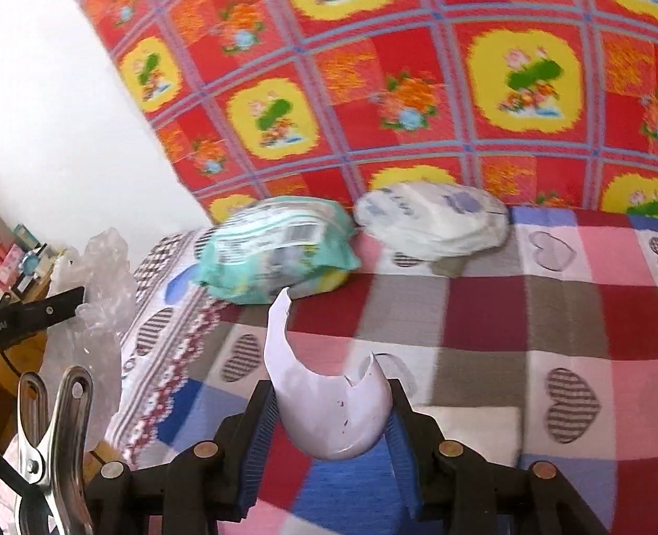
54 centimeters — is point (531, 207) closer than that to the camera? Yes.
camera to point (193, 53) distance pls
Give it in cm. 31.7 centimeters or so.
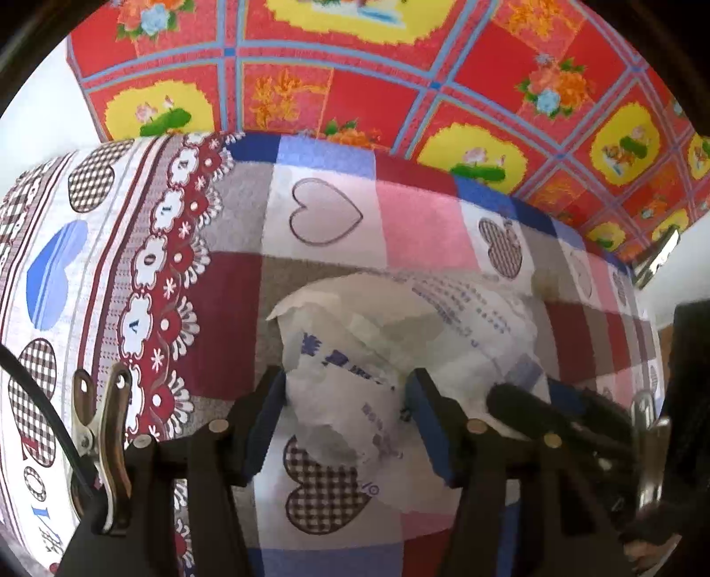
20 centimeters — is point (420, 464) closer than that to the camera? Yes.
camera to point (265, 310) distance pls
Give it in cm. 13.7 centimeters or so.
